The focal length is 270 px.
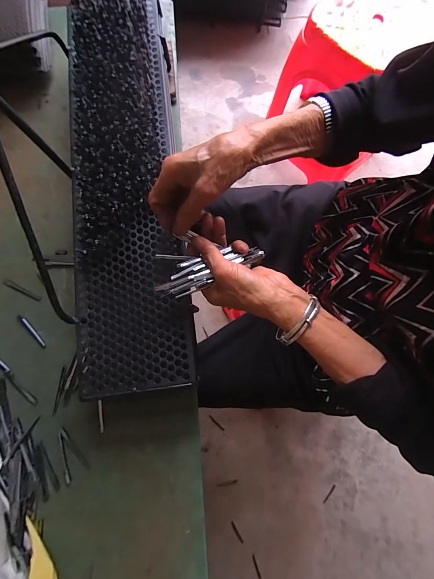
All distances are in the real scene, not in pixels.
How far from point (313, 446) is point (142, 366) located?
0.840 m

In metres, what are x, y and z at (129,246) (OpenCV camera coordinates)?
(-0.116, -0.059, 0.364)

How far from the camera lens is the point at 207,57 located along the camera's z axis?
4.043ft

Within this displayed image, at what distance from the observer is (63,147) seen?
17.82 inches

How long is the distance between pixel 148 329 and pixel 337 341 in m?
0.220

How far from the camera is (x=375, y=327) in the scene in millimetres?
333

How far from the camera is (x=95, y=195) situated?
352 millimetres

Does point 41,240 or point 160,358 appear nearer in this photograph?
point 160,358

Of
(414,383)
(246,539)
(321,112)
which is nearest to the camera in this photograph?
(414,383)

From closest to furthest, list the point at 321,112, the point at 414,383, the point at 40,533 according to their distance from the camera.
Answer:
the point at 414,383 < the point at 321,112 < the point at 40,533

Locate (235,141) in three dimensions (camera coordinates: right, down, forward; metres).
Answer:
(0.019, -0.153, 0.273)

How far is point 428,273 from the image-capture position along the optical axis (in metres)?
0.238

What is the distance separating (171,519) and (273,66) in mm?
1612

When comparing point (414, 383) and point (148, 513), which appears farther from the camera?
point (148, 513)

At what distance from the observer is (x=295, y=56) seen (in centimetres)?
75.4

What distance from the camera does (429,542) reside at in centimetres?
90.0

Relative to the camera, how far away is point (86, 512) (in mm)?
382

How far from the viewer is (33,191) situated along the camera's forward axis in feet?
1.464

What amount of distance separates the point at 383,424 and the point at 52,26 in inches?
31.34

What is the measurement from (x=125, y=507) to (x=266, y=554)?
80.4cm

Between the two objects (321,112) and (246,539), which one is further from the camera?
(246,539)

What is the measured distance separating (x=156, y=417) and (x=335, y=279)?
1.024ft

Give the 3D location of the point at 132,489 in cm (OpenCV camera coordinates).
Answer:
(-11.4, 27.1, 39.0)
